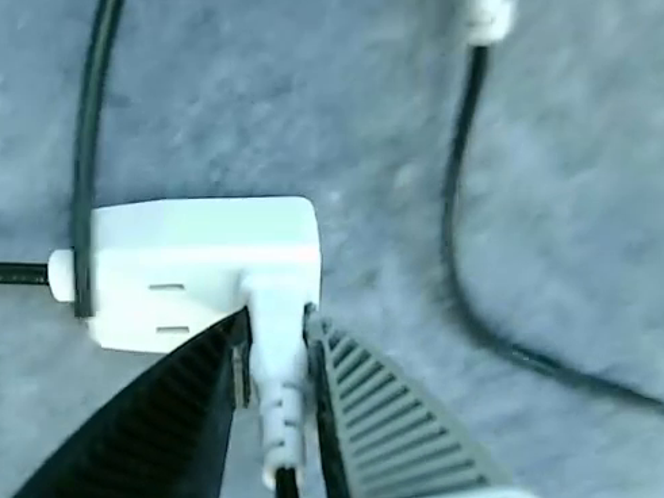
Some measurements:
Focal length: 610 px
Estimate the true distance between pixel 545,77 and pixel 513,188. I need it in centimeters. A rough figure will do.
2 centimetres.
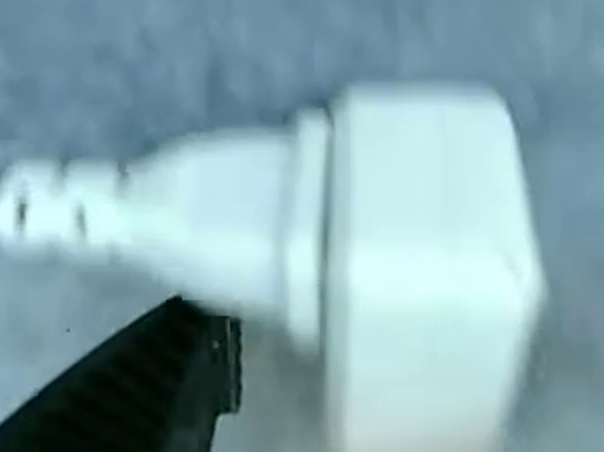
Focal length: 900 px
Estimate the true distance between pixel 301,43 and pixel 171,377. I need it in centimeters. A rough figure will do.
4 centimetres.
